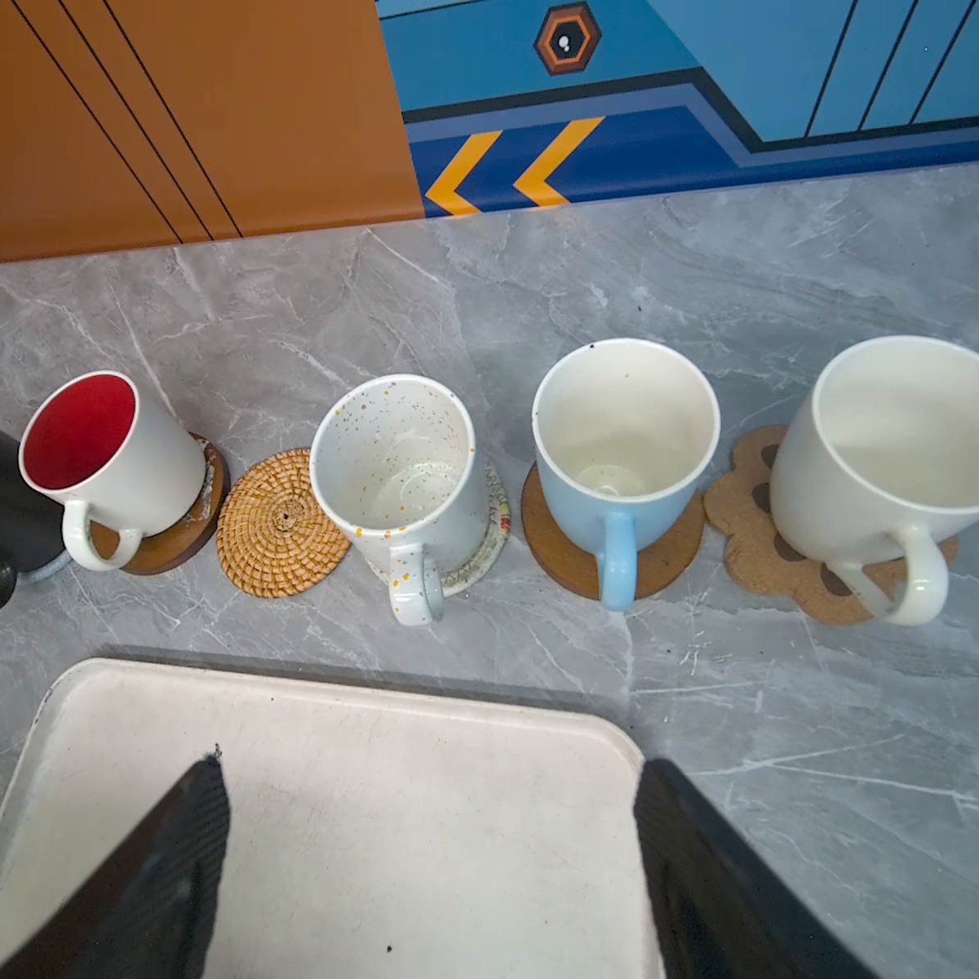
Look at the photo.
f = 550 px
The axial distance from the jaws to the dark brown coaster located at 173,545 is 274 millimetres.
Along the tool axis, the cream-white mug located at 129,480 sits beyond the tool tip by 250 millimetres.
Compared with the fingertips, the cream-white mug located at 129,480 sits off to the side by 193 millimetres to the left.
Relative to the jaws, the side-to-side position of the dark brown coaster located at 173,545 is 188 millimetres to the left.
